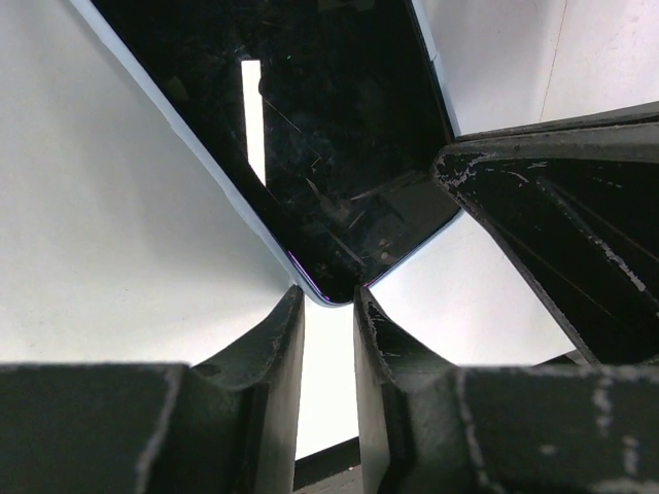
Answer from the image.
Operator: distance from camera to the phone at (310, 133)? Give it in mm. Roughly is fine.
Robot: 120
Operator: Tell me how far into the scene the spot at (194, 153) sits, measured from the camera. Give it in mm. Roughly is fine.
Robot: 119
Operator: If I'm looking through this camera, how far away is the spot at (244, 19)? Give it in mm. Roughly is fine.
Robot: 100
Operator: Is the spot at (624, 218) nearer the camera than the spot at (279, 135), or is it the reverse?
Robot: spot at (624, 218)
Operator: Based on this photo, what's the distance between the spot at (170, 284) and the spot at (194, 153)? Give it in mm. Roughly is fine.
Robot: 45
